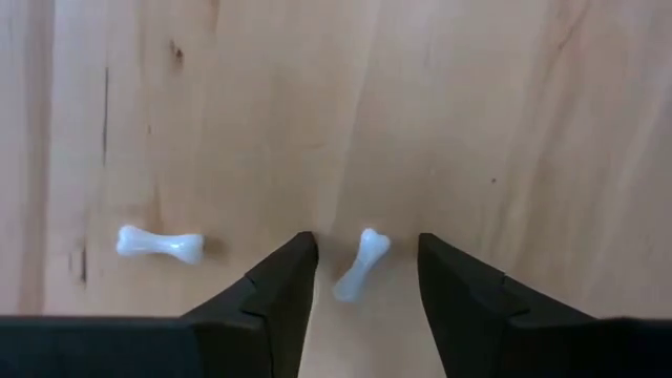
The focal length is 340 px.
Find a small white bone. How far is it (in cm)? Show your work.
Position in the image: (360, 261)
Endpoints: (344, 302), (379, 233)
Size in the image = √((379 - 344)² + (302 - 233)²) = 77 px
True size ≈ 2.4 cm
Distance from the camera = focal length · true size / size in the image = 340 · 2.4 / 77 = 10.6 cm
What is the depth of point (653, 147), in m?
0.093
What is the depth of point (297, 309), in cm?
7.8
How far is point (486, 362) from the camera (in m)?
0.065
